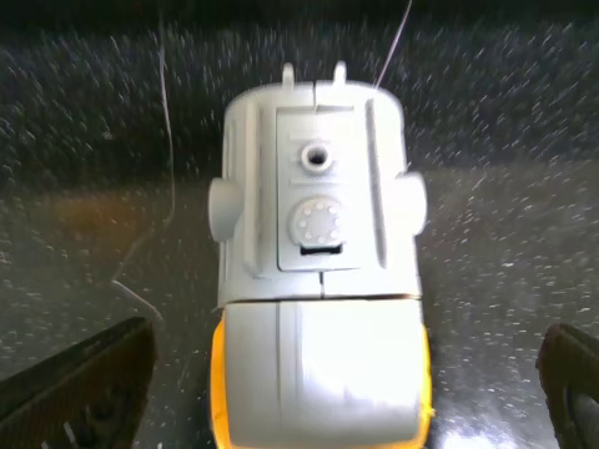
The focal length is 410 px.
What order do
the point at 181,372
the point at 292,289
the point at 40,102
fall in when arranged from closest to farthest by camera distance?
the point at 292,289 → the point at 181,372 → the point at 40,102

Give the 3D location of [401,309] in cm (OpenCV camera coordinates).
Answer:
(2.1, 1.7, 8.1)

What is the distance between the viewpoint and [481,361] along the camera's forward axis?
142 mm

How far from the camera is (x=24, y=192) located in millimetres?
165

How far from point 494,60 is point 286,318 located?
167 millimetres

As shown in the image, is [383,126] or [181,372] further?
[181,372]

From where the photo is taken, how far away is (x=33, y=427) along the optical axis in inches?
2.58

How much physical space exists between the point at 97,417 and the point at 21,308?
89mm

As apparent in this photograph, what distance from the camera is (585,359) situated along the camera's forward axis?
3.05 inches

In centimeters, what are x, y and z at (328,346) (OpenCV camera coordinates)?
(0.6, 2.4, 7.9)

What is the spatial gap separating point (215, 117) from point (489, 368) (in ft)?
0.481

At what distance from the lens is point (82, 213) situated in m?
0.162

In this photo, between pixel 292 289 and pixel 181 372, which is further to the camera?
pixel 181 372

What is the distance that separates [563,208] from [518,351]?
0.062 m

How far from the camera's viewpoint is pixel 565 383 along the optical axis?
8.2 cm

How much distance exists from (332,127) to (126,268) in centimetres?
10.3

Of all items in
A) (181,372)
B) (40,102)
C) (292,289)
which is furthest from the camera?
(40,102)

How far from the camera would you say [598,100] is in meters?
0.174

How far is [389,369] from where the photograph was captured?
7.8cm

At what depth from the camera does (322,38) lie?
7.34 inches

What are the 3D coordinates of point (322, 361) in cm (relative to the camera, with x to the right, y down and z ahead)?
(0.5, 2.7, 7.8)

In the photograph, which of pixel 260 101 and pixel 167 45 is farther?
pixel 167 45
